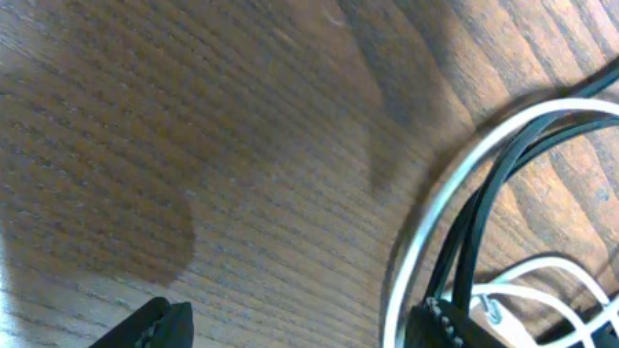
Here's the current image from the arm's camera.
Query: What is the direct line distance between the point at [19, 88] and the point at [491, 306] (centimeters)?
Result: Roughly 15 cm.
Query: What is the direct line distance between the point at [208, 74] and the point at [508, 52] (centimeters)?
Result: Roughly 9 cm.
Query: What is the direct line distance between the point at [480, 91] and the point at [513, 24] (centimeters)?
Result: Roughly 2 cm.
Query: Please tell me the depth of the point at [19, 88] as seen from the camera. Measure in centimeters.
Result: Roughly 8 cm.
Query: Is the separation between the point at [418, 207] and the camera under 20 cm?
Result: Yes.
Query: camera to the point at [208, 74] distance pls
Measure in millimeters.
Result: Roughly 95 mm.
